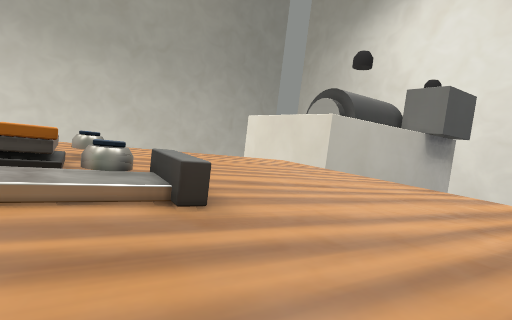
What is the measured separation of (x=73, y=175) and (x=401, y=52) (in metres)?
4.820

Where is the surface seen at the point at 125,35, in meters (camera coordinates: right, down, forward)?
(-2.334, -2.226, 5.172)

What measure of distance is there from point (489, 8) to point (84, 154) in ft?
14.766

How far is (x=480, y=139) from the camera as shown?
10.819 ft

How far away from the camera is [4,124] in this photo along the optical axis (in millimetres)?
254

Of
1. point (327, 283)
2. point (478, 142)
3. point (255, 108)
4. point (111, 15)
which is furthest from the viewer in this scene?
point (255, 108)

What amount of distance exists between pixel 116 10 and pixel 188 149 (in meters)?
2.782

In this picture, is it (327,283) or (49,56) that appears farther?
(49,56)

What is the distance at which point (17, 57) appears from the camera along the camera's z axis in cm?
444.4

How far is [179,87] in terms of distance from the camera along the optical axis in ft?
18.959

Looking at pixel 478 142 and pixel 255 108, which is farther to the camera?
pixel 255 108

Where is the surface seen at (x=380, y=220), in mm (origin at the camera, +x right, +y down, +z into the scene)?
(106, 52, 247)

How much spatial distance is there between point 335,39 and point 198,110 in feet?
9.835

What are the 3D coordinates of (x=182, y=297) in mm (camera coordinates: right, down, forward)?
(-25, 46, 97)

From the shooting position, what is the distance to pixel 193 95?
594.6 cm

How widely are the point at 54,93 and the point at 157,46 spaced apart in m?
1.930

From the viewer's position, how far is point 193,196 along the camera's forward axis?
8.49 inches

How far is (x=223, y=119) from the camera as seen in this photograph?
20.864 ft

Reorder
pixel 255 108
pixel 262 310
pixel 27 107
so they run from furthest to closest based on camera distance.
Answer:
pixel 255 108
pixel 27 107
pixel 262 310

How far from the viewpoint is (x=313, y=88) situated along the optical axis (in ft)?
18.741

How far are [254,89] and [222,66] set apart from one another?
91.4 centimetres

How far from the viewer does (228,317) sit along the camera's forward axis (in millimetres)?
89

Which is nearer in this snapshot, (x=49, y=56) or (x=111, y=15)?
(x=49, y=56)
